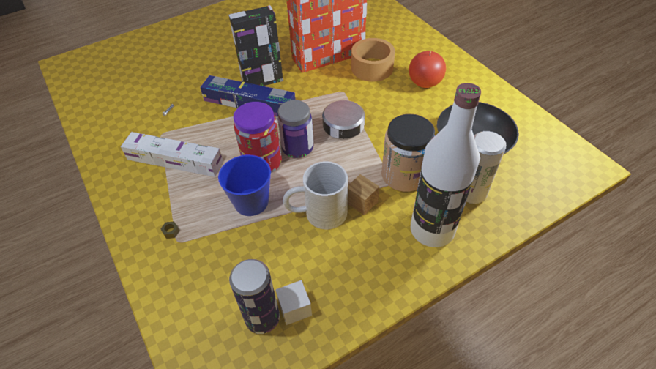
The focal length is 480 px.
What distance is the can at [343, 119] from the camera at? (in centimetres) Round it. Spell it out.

ninety-four centimetres

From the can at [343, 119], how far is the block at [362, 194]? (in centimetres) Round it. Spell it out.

twenty centimetres

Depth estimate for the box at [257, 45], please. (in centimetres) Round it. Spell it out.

ninety-nine centimetres

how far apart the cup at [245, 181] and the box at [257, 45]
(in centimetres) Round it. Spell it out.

thirty-one centimetres

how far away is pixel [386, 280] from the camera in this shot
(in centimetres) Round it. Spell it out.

seventy-six centimetres

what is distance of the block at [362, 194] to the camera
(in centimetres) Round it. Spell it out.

eighty-one centimetres

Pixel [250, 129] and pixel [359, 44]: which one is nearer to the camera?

pixel [250, 129]

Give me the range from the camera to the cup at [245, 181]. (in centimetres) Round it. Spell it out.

eighty-six centimetres

